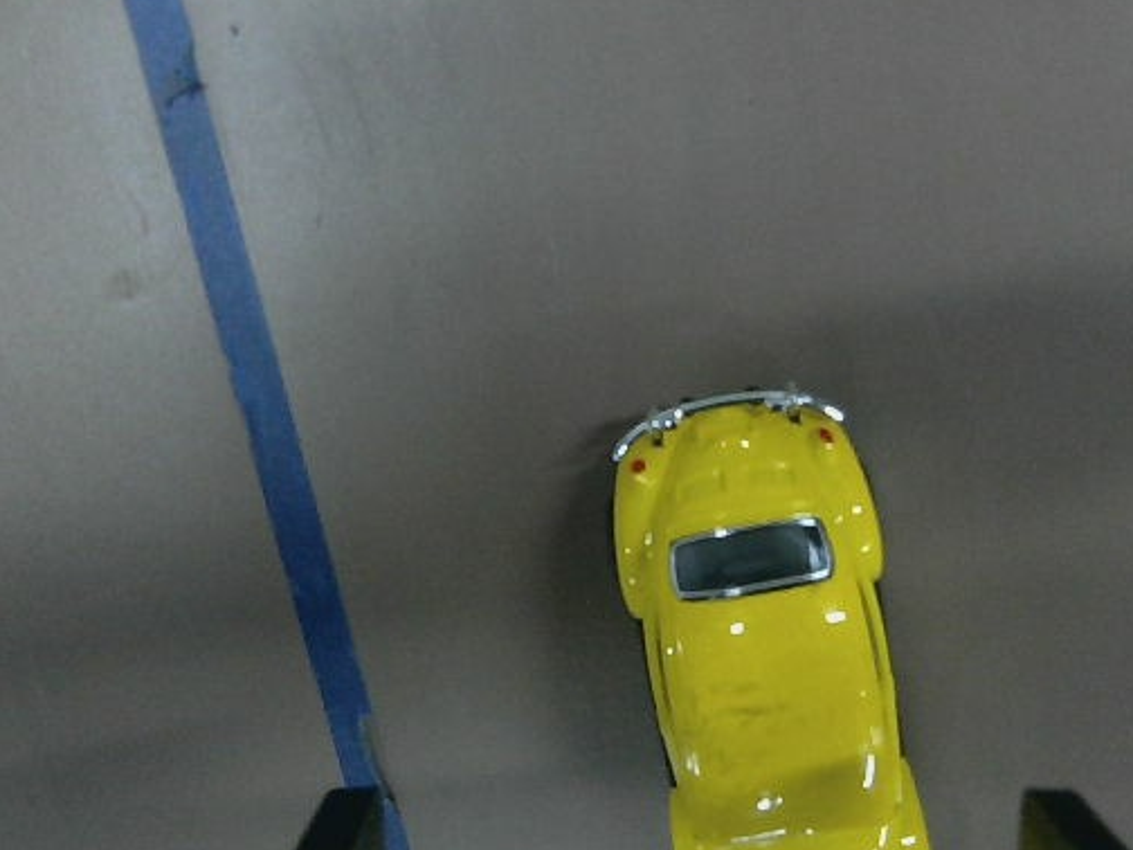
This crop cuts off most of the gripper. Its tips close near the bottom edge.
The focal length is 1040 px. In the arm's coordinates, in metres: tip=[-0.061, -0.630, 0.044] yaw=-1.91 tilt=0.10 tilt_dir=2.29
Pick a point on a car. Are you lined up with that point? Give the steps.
Car: at (747, 522)
Where the gripper would land: (689, 749)
Error right in the picture ~ 0.010 m
Error up in the picture ~ 0.041 m
Picture right, in the arm's axes = (cos(yaw), sin(yaw)) = (cos(-1.91), sin(-1.91)) = (-0.333, -0.943)
Picture up, in the arm's axes = (-sin(yaw), cos(yaw)) = (0.943, -0.333)
Move = error right * picture right + error up * picture up = 0.010 * (-0.333, -0.943) + 0.041 * (0.943, -0.333) = (0.035, -0.023) m
New position = tip + move = (-0.061, -0.630) + (0.035, -0.023) = (-0.026, -0.653) m
Length of the move = sqrt(0.035**2 + (-0.023)**2) = 0.042 m
Lined up (within 0.02 m)? 0.042 >= 0.02, so no
